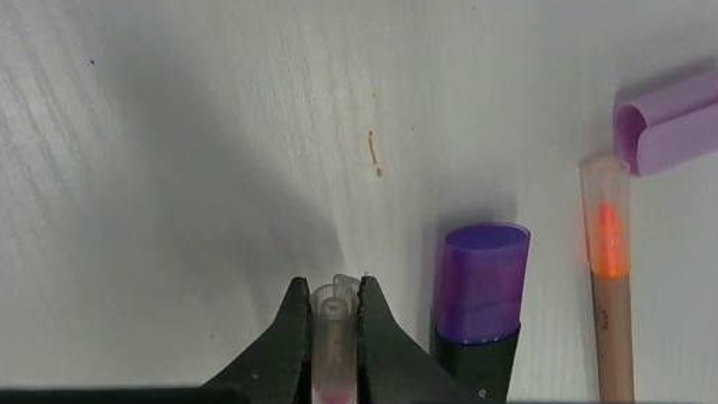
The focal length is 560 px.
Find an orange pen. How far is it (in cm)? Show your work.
Position in the image: (605, 174)
Opposite edges: (591, 280), (628, 279)
Size in the image = √((628 − 591)² + (280 − 279)²) = 37 px
Physical size ≈ 1.1 cm
Distance = focal length × physical size / size in the image = 560 × 1.1 / 37 = 16.6 cm
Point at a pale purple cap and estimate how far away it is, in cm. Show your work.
Position in the image: (484, 256)
Opposite edges: (474, 342), (488, 225)
Size in the image = √((488 − 474)² + (342 − 225)²) = 118 px
Physical size ≈ 3.5 cm
Distance = focal length × physical size / size in the image = 560 × 3.5 / 118 = 16.6 cm
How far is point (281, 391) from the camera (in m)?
0.078
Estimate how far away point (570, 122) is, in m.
0.162
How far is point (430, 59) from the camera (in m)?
0.142
